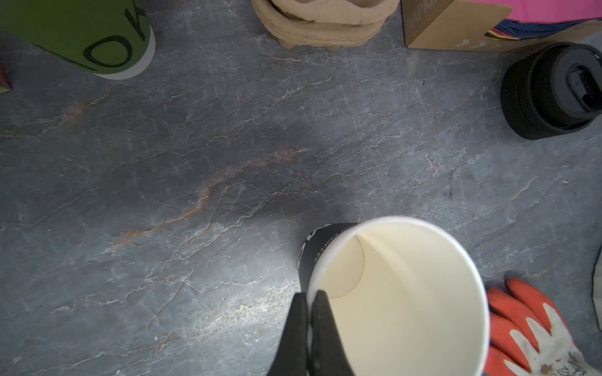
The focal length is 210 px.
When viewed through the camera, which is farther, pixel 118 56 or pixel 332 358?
pixel 118 56

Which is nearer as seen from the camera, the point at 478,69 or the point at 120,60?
the point at 120,60

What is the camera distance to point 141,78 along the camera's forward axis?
17.4 cm

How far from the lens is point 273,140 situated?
0.19 meters

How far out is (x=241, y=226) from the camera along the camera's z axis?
186 millimetres

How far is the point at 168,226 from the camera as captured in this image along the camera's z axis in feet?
0.57

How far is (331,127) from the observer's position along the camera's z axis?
8.01 inches

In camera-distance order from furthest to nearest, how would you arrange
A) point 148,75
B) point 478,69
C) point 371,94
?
point 478,69
point 371,94
point 148,75

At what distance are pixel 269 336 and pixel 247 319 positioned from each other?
25 mm

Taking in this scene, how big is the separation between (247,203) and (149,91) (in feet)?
0.39

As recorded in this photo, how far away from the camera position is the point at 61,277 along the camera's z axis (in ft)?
0.53

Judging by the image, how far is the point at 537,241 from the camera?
250mm

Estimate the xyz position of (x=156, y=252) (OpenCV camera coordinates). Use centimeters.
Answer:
(-12.2, 5.1, 17.3)

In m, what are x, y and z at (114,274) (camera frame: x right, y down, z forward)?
(-0.151, 0.066, 0.168)

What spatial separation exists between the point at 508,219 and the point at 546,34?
7.10 inches

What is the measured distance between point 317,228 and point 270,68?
0.14m

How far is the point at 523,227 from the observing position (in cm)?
24.6
